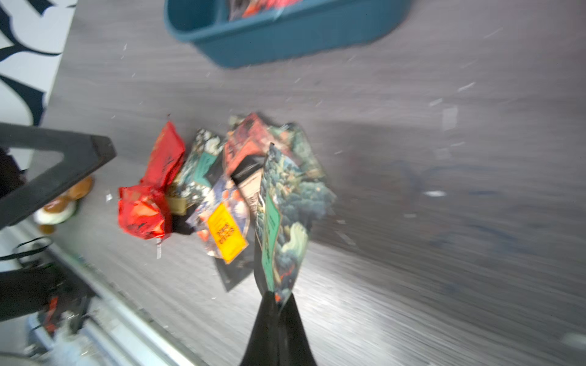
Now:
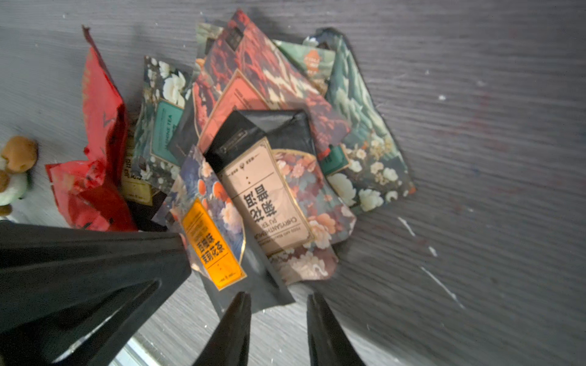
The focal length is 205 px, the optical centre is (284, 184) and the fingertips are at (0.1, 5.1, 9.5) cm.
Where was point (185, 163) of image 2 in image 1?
[217, 182]
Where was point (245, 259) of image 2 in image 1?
[248, 233]
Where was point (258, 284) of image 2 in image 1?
[253, 249]
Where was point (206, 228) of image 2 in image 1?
[225, 219]
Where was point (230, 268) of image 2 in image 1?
[237, 242]
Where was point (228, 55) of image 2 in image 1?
[246, 131]
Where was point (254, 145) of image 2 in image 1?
[256, 171]
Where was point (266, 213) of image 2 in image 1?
[260, 206]
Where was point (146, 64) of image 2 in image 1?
[197, 132]
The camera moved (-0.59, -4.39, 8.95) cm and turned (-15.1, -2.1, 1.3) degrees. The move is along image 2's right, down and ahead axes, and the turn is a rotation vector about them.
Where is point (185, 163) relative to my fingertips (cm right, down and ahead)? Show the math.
Same point in image 1: (217, 182)
Lens distortion: small
Without the rotation = (217, 182) rotated by (15.1, 2.1, -1.3) degrees = (222, 128)
Shift in x = 222 - 185 = 37 px
Pixels from centre = 222 - 284 = -62 px
Depth = (focal length * move right - pixels from centre * move ahead) / shift = (205 * (-0.59) - (-62) * 8.95) / 37 = (-120.95 - (-554.9)) / 37 = 433.95 / 37 = 11.7 cm
Right of the camera = (x - centre x) * depth / focal length = (185 - 284) * 11.7 / 205 = -5.7 cm
Down from the camera = (y - centre y) * depth / focal length = (163 - 184) * 11.7 / 205 = -1.2 cm
Offset = (right, down, depth) - fingertips = (-5.7, -1.2, 11.7) - (0.1, 5.1, 9.5) = (-5.8, -6.3, 2.2) cm
Between the fingers? no
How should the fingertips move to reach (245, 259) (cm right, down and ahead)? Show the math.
Same point in image 1: (248, 233)
Lens distortion: small
Without the rotation = (248, 233) rotated by (15.1, 2.1, -1.3) degrees = (257, 179)
Shift in y = 179 - 259 = -80 px
Pixels from centre = 179 - 184 = -5 px
Depth = (focal length * move down - pixels from centre * move ahead) / shift = (205 * (-4.39) - (-5) * 8.95) / (-80) = (-899.95 - (-44.75)) / (-80) = -855.2 / (-80) = 10.7 cm
Right of the camera ~ -2.0 cm
Down from the camera ~ 3.6 cm
Offset = (right, down, depth) - fingertips = (-2.0, 3.6, 10.7) - (0.1, 5.1, 9.5) = (-2.1, -1.5, 1.2) cm
Between the fingers? no
